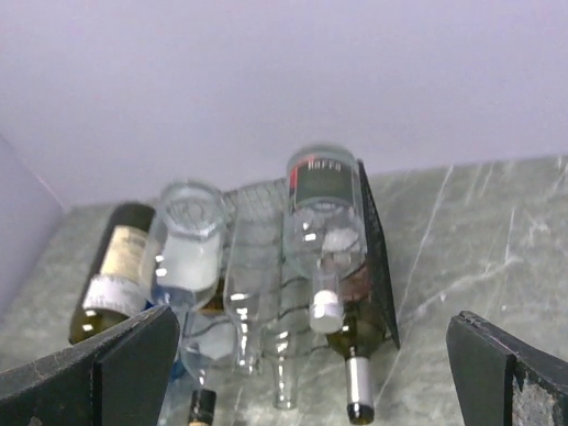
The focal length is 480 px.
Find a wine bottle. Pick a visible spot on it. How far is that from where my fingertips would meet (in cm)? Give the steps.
Where the fingertips would meet: at (312, 321), depth ≈ 14.9 cm
Wine bottle: at (113, 299), depth ≈ 53.8 cm
Ahead = object depth − fingertip depth = 53.8 − 14.9 = 38.9 cm
Right of the fingertips ≈ -24.0 cm
Down from the fingertips ≈ 2.4 cm
Total distance = √(ahead² + right² + down²) = √(38.9² + (-24.0)² + 2.4²) = 45.8 cm
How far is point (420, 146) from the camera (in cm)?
75.9
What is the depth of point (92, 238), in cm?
90.8
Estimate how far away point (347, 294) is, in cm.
56.8
